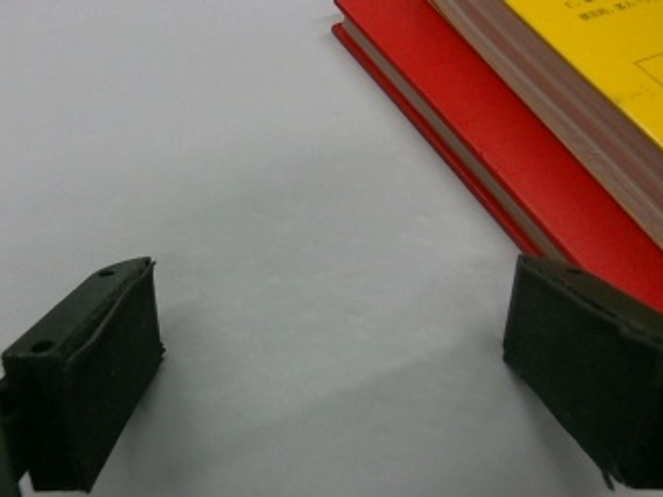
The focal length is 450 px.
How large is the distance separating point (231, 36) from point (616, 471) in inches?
6.20

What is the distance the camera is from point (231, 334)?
103 mm

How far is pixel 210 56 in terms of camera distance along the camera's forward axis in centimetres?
14.9

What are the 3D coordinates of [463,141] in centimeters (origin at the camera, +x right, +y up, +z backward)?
(3.4, 2.8, -12.1)

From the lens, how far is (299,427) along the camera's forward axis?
0.308ft

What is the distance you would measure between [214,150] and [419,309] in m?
0.073

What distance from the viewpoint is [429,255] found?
0.116 metres

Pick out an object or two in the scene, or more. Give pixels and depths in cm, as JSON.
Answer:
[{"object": "yellow book", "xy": [655, 85], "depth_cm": 10.5}]

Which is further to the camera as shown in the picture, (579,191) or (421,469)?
(579,191)

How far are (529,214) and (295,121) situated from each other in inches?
2.78

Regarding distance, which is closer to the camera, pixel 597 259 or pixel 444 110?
pixel 597 259

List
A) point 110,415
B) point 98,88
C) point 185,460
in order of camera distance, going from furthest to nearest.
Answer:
1. point 98,88
2. point 185,460
3. point 110,415

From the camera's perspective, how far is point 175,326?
0.338 feet

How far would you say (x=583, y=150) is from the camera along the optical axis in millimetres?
114

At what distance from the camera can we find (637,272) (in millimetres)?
103

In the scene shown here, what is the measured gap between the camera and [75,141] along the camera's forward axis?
12.9 cm

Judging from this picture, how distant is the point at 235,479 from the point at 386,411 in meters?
0.034

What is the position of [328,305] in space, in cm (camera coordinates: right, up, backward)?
(-0.1, -1.4, -10.8)
